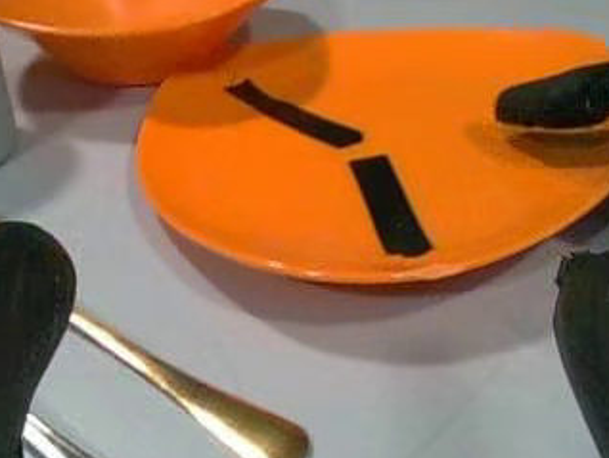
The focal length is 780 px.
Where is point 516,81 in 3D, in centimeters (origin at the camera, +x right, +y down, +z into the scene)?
(10.6, -7.4, 39.9)

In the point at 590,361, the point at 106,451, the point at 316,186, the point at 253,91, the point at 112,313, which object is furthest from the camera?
the point at 253,91

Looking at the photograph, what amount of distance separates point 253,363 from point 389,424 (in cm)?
5.0

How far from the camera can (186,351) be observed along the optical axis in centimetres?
27.3

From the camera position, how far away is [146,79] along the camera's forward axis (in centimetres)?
42.9

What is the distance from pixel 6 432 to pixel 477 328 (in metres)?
0.223

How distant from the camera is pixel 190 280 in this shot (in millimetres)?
304

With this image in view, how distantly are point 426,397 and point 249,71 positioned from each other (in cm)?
23.3

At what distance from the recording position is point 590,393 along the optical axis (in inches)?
3.75

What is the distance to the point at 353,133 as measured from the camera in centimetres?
37.6

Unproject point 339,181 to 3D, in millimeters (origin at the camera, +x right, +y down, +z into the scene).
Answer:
(15, -21, 346)

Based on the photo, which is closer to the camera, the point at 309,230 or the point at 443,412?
the point at 443,412

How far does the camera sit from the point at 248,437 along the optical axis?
0.797 feet

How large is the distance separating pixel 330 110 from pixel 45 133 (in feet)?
0.490

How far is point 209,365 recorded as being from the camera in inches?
10.56

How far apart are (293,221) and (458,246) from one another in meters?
0.067

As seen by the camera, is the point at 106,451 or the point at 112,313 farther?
the point at 112,313

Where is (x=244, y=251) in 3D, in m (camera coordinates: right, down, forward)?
(-0.022, 0.008, 0.281)

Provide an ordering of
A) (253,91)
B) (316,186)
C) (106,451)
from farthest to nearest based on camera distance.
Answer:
(253,91), (316,186), (106,451)

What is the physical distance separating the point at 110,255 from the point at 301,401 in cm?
10.8

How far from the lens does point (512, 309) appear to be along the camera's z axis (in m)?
0.288

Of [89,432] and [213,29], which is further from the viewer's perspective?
[213,29]

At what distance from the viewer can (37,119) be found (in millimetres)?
414
